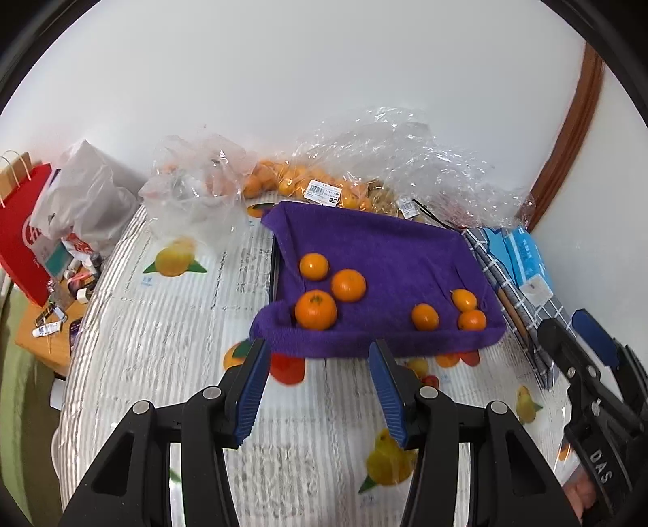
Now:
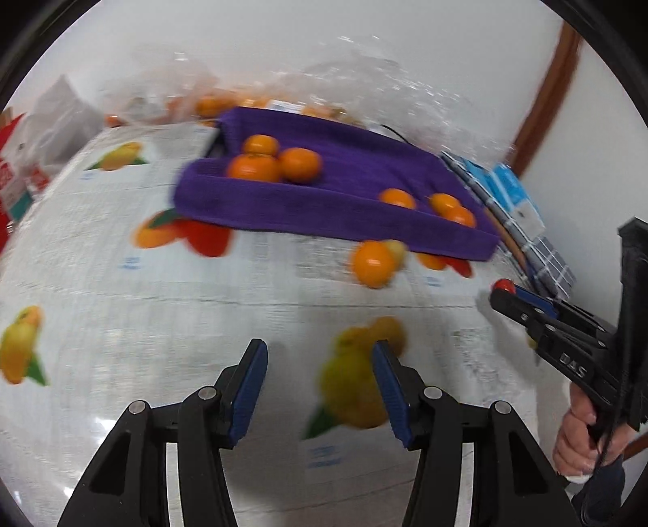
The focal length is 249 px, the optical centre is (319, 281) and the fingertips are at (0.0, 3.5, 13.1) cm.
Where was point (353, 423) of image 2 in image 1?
[387, 483]
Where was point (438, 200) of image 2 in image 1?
[459, 296]
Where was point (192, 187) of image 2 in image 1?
[273, 333]
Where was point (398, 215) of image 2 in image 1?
[426, 338]
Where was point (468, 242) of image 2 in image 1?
[478, 341]
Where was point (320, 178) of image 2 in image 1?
[364, 295]
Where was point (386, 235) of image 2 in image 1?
[415, 351]
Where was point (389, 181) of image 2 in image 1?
[420, 279]
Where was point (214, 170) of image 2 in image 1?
[286, 313]
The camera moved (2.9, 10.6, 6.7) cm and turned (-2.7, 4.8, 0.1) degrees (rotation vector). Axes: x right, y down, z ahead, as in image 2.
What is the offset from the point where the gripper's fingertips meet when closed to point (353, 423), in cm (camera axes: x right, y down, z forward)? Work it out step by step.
Match in image 1: (387, 483)
Lens distortion: too large to triangulate
Estimated depth ≈ 11.7 cm
Right of the camera ≈ 1.8 cm
Down from the camera ≈ 7.6 cm
From the fingertips = (right, down, depth) - fingertips = (1.8, 7.6, 11.7) - (0.0, 3.5, 13.1) = (1.8, 4.1, -1.4) cm
Would closing now pinch that exact spot? no
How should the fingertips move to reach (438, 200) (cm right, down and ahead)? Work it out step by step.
Match in image 1: (459, 296)
Lens distortion: too large to triangulate
Estimated depth ≈ 26.9 cm
Right of the camera ≈ 14.5 cm
Down from the camera ≈ -10.0 cm
From the fingertips = (right, down, depth) - fingertips = (14.5, -10.0, 26.9) - (0.0, 3.5, 13.1) = (14.5, -13.5, 13.8) cm
Would closing now pinch that exact spot? no
